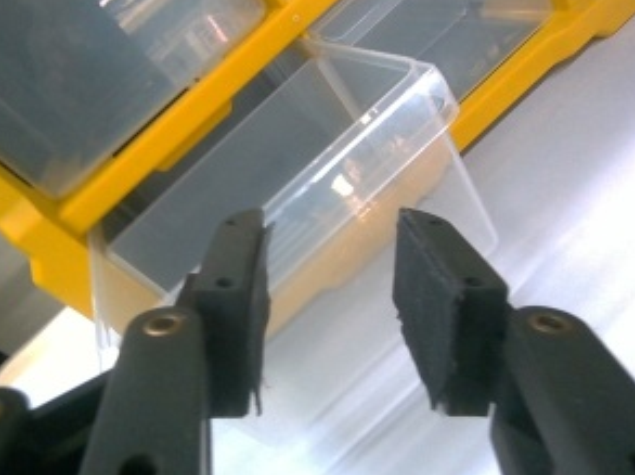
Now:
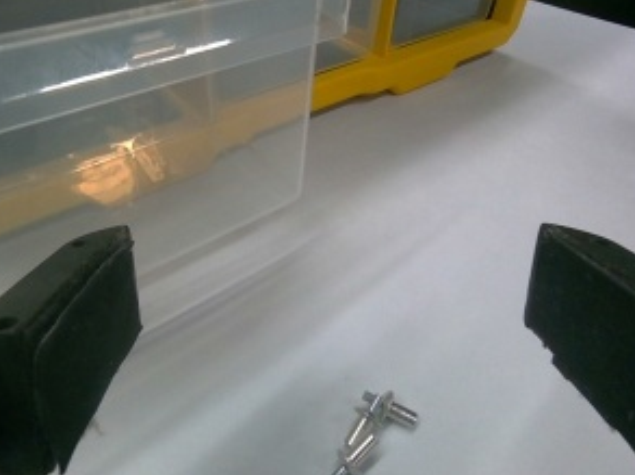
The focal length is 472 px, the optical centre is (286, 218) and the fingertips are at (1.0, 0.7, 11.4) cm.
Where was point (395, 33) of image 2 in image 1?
out of view
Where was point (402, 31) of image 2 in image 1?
out of view
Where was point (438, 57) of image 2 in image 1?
out of view
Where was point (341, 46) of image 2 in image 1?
[515, 19]
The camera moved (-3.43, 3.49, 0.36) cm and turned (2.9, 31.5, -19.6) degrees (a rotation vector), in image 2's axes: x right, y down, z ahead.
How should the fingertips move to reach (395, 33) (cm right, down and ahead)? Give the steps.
Same point in image 1: out of view, so can't triangulate
Estimated depth ≈ 28.6 cm
Right of the camera = (x − centre x) × depth / focal length = (395 − 286) × 28.6 / 472 = 6.6 cm
Down from the camera = (y − centre y) × depth / focal length = (33 − 218) × 28.6 / 472 = -11.2 cm
Offset = (right, down, depth) − fingertips = (6.6, -11.2, 28.6) − (1.0, 0.7, 11.4) = (5.6, -11.9, 17.2) cm
Between the fingers? no
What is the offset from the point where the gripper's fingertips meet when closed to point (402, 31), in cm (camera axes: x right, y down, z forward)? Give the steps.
Same point in image 1: out of view, so can't triangulate
Estimated depth ≈ 29.0 cm
Right of the camera = (x − centre x) × depth / focal length = (402 − 286) × 29.0 / 472 = 7.1 cm
Down from the camera = (y − centre y) × depth / focal length = (31 − 218) × 29.0 / 472 = -11.5 cm
Offset = (right, down, depth) − fingertips = (7.1, -11.5, 29.0) − (1.0, 0.7, 11.4) = (6.1, -12.2, 17.6) cm
Between the fingers? no
